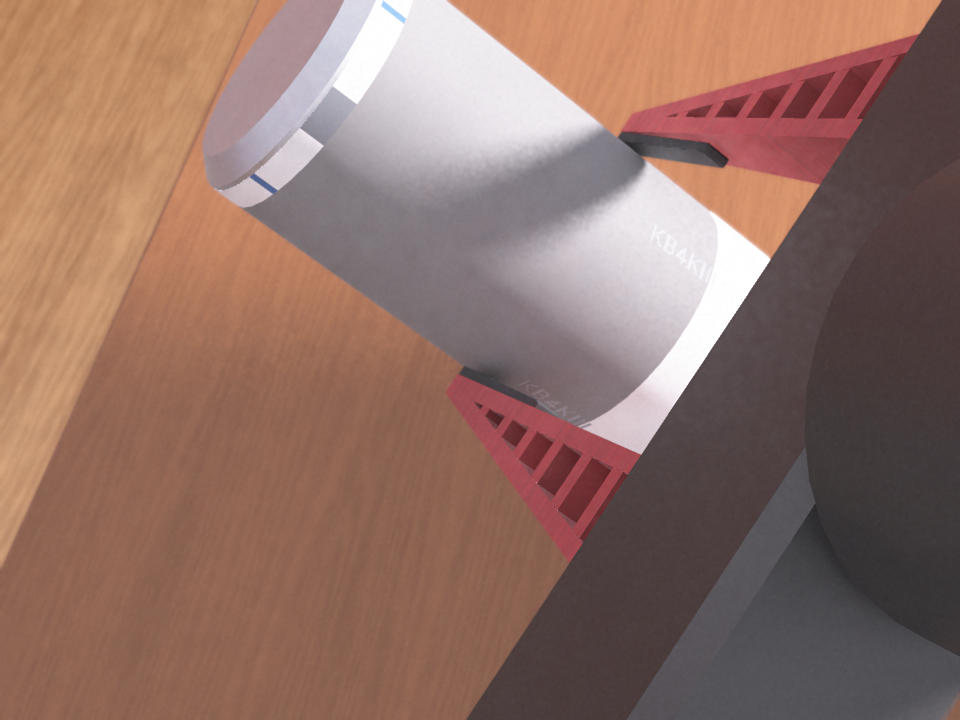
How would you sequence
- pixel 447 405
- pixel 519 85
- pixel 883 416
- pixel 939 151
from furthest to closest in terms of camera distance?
pixel 447 405, pixel 519 85, pixel 939 151, pixel 883 416

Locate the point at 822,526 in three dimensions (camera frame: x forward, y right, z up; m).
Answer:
(0.237, 0.041, -0.020)

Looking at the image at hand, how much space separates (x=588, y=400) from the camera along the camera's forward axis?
372 mm

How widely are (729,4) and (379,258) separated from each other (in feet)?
1.98

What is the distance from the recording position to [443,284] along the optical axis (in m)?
0.36

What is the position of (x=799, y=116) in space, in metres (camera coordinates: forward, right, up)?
(0.325, 0.053, 0.040)

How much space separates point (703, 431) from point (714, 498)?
1.4 centimetres

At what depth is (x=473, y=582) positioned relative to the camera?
2.359ft

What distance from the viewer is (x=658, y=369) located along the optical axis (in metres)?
0.37

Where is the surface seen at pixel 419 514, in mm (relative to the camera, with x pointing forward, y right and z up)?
(738, -23, -58)

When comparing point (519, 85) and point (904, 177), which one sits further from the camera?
point (519, 85)

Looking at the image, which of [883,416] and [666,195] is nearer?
[883,416]

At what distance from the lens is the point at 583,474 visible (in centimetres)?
30.6

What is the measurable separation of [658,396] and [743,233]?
47.1 centimetres

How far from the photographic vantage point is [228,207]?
2.743 ft

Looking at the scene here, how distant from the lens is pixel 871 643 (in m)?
0.24

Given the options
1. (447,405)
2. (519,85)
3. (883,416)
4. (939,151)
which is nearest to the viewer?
(883,416)

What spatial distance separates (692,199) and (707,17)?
1.817 ft

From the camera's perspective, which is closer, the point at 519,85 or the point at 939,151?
the point at 939,151

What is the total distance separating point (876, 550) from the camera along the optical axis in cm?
22.3

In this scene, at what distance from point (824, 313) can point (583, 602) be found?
0.05 m

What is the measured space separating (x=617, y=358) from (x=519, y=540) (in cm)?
37.2

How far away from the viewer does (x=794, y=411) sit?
0.24 meters
